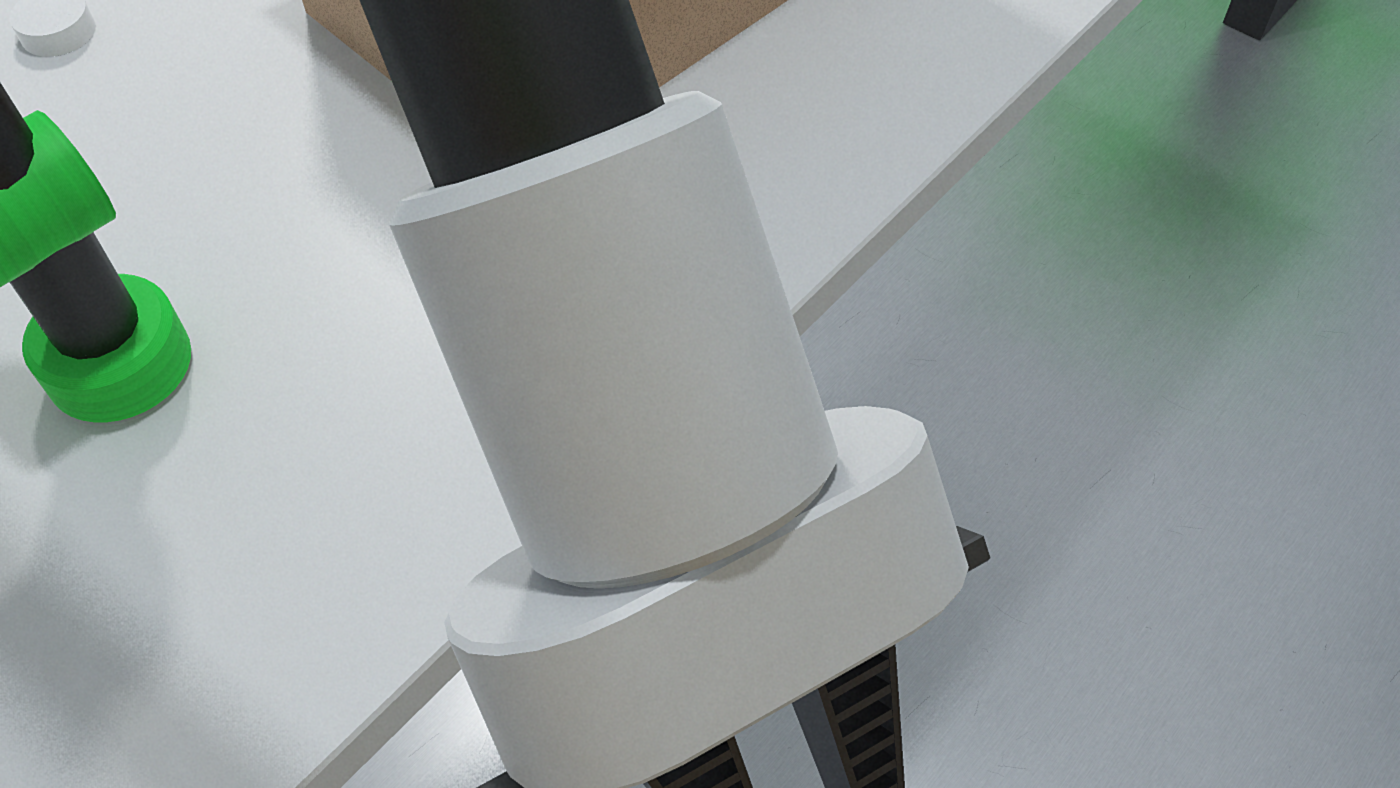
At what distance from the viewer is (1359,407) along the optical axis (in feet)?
5.433

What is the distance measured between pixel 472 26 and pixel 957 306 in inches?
63.17

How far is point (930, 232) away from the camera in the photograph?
1.829 m

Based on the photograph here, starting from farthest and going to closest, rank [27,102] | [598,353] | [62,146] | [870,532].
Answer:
[27,102]
[62,146]
[870,532]
[598,353]

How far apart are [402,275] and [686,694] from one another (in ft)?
1.662

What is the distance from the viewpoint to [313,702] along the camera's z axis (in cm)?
55.5

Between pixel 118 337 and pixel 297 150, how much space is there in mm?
171

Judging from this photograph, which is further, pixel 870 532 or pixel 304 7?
pixel 304 7

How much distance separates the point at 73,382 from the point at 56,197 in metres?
0.104

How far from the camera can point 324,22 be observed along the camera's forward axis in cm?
79.2

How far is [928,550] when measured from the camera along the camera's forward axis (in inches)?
9.13

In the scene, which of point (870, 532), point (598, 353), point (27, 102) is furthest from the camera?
point (27, 102)

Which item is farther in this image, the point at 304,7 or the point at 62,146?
the point at 304,7

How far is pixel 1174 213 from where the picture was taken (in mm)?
1843

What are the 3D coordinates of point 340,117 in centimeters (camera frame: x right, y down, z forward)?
(-20.4, -15.7, 75.2)

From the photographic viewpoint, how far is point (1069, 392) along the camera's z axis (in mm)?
1675

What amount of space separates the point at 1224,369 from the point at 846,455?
158.9 cm

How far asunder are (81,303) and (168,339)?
0.048 meters

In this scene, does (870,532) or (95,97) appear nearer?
(870,532)

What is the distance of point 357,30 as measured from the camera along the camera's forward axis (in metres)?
0.761

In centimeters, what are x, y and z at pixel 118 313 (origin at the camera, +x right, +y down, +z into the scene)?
(-26.6, -3.7, 60.8)

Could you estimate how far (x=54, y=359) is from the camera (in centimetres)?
61.4

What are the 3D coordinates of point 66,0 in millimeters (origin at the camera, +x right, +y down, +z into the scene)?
(-376, -234, 789)
